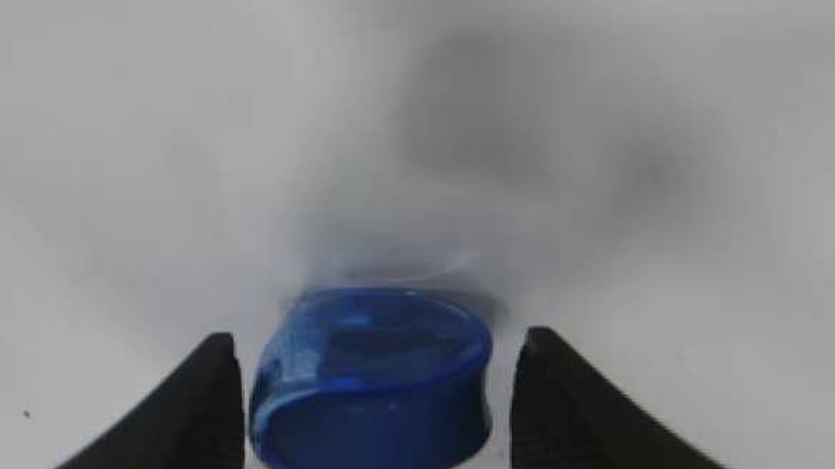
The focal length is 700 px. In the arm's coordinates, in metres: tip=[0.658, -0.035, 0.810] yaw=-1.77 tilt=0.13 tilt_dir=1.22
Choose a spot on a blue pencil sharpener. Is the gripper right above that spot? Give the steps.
Blue pencil sharpener: at (373, 382)
Going straight down, the gripper lands at: (373, 349)
Offset right in the picture: about 0.002 m
Offset up in the picture: about 0.005 m (measured parallel to the ground, though from here the point appears below the landing spot)
Picture right, in the arm's axes = (cos(yaw), sin(yaw)) = (cos(-1.77), sin(-1.77)) = (-0.198, -0.980)
Picture up, in the arm's axes = (-sin(yaw), cos(yaw)) = (0.980, -0.198)
Move = offset right * picture right + offset up * picture up = 0.002 * (-0.198, -0.980) + 0.005 * (0.980, -0.198) = (0.005, -0.003) m
New position = tip + move = (0.658, -0.035) + (0.005, -0.003) = (0.663, -0.038) m
Length of the move = sqrt(0.005^2 + (-0.003)^2) = 0.006 m
Lined up (within 0.02 m)? 0.006 < 0.02, so yes
